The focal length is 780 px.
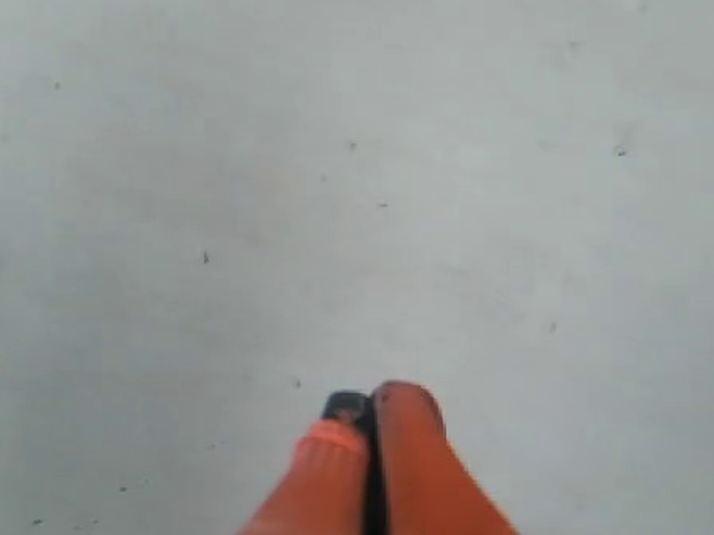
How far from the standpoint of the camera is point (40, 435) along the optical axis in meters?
0.27

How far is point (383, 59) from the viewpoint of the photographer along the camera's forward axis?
256 mm

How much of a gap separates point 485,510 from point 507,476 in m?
0.20

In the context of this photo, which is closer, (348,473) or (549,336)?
(348,473)

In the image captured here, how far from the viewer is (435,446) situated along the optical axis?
0.319ft

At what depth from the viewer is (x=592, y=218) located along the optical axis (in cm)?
26.2

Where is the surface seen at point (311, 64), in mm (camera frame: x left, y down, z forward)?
(15, -67, 256)

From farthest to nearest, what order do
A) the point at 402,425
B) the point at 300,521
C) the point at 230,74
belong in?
the point at 230,74 > the point at 402,425 > the point at 300,521

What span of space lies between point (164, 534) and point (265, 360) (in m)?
0.07

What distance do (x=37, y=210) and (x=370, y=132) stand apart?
4.41 inches

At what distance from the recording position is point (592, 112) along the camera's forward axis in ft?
0.84

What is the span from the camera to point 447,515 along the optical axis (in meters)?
0.08

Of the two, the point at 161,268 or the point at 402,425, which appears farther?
the point at 161,268

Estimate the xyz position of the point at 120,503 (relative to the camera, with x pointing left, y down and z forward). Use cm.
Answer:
(8.0, 8.0, 27.5)

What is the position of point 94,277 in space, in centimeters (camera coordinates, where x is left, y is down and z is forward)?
(8.7, 0.3, 26.5)

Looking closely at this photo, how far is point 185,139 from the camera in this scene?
25.9 centimetres

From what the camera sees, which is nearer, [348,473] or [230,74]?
[348,473]

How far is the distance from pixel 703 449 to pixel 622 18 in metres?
0.15

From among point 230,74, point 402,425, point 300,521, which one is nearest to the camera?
point 300,521

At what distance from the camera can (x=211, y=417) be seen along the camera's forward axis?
0.27 m

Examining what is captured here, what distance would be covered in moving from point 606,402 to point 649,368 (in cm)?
1.9

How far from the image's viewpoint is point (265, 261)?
26.4 cm

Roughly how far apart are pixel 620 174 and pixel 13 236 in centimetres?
20.2
